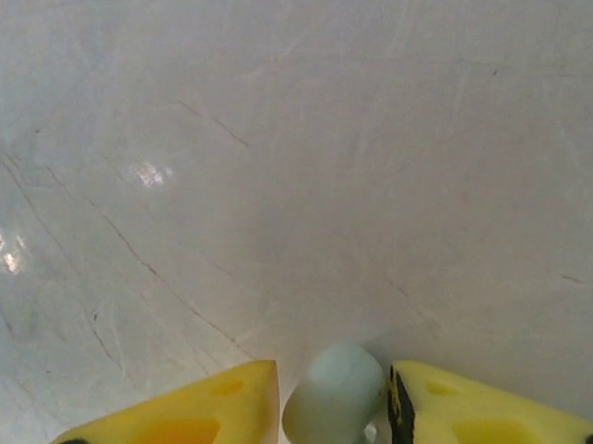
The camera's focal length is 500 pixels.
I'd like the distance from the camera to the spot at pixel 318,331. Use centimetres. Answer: 9.8 centimetres.
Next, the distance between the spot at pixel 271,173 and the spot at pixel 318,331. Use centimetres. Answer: 3.2 centimetres.
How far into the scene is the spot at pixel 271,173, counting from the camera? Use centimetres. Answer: 9.5 centimetres.
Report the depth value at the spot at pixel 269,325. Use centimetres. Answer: 10.1 centimetres.
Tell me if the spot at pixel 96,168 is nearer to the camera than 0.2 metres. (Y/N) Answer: Y.
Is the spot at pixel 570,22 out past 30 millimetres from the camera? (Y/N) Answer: Y.
